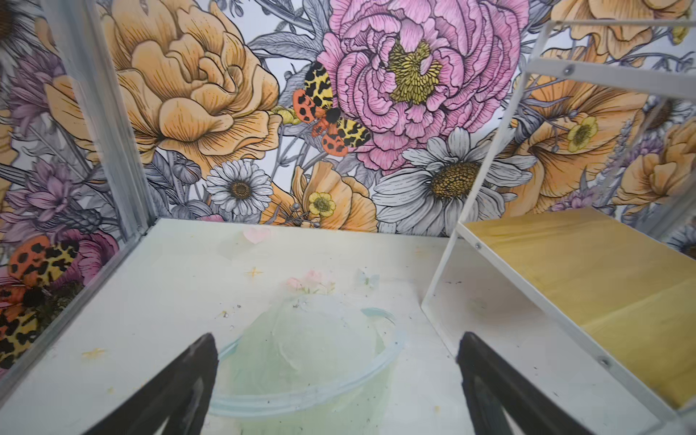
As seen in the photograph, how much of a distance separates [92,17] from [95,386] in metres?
0.439

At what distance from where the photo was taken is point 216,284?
378 mm

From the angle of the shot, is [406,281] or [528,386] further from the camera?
[406,281]

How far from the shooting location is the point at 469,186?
533 millimetres

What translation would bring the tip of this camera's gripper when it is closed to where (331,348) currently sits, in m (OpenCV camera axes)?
(-0.011, 0.122, 0.231)

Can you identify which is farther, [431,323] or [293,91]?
[293,91]

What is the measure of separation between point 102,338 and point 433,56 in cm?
59.3

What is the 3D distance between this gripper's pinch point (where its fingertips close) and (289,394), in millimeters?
239

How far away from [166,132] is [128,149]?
0.067 metres

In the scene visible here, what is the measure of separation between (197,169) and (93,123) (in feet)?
0.491

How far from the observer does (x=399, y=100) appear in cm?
43.3

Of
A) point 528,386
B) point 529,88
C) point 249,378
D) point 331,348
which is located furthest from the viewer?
point 529,88

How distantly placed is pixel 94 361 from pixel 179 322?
0.083 meters

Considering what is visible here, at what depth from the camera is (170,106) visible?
41.0 centimetres

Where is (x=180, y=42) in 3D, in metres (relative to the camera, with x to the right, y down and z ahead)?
(-0.240, -0.235, 0.367)

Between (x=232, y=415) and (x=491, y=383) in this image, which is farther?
(x=232, y=415)

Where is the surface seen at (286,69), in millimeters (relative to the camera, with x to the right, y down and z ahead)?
(-88, -213, 396)

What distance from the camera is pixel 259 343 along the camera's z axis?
1.036ft

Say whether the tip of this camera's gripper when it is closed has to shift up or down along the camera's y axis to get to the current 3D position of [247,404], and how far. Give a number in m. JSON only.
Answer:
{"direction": "down", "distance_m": 0.145}

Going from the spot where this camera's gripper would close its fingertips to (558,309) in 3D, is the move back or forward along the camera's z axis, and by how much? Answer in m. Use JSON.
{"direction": "forward", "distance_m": 0.119}

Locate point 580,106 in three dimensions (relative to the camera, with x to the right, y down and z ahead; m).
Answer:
(0.455, -0.183, 0.463)

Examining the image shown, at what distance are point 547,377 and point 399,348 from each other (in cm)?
20.6

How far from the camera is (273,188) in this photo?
0.501m

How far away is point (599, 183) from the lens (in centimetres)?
55.5

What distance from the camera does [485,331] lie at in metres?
0.380

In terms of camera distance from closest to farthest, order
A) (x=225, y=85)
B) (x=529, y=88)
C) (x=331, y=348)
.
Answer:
1. (x=331, y=348)
2. (x=225, y=85)
3. (x=529, y=88)

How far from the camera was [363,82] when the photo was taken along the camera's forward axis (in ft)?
1.360
